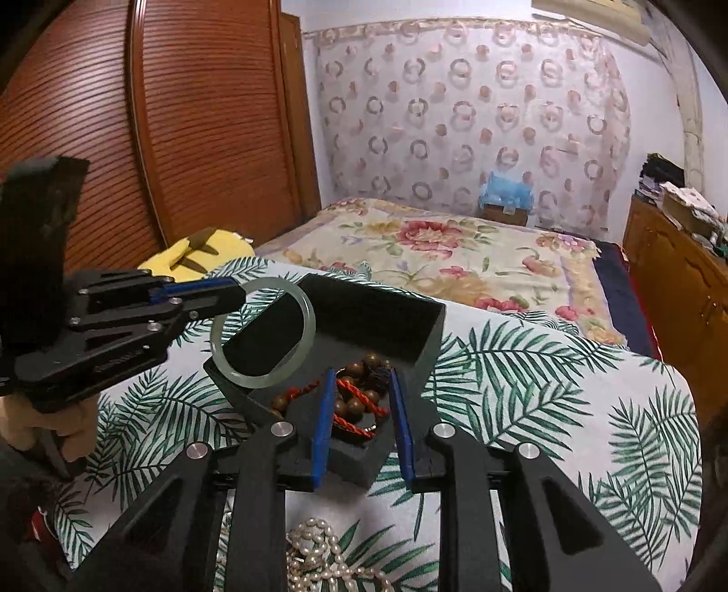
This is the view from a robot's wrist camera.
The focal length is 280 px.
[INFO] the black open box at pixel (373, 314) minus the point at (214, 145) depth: -57 cm
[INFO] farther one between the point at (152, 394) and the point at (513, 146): The point at (513, 146)
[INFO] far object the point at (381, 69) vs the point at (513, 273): The point at (381, 69)
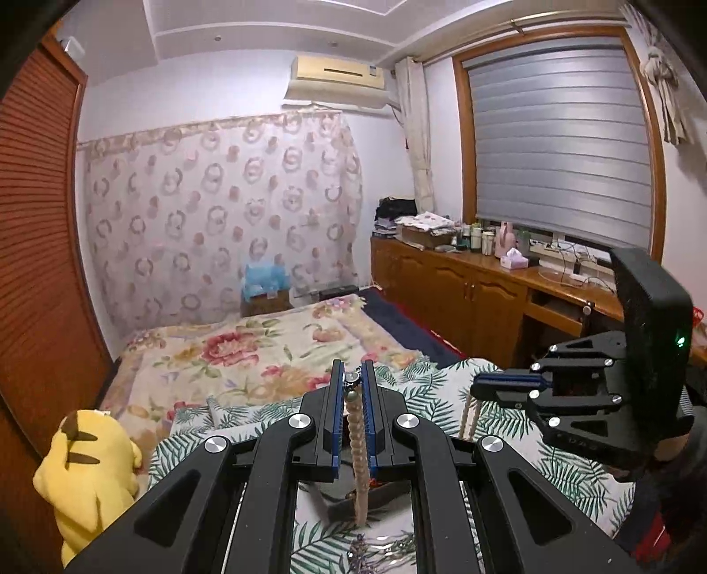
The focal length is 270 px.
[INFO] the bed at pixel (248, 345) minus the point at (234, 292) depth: -85 cm
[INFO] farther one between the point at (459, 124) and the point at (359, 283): The point at (359, 283)
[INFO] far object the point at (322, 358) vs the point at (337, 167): The point at (337, 167)
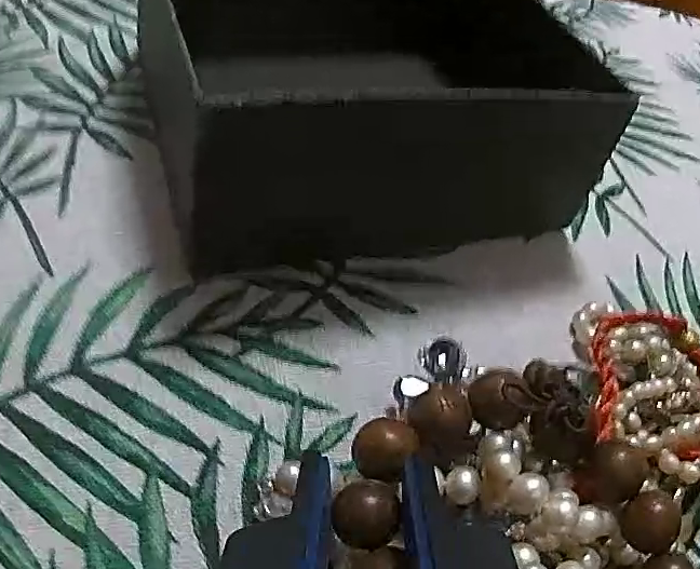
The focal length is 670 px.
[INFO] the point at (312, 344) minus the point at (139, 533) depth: 4 cm
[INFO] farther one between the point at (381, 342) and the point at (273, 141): The point at (381, 342)
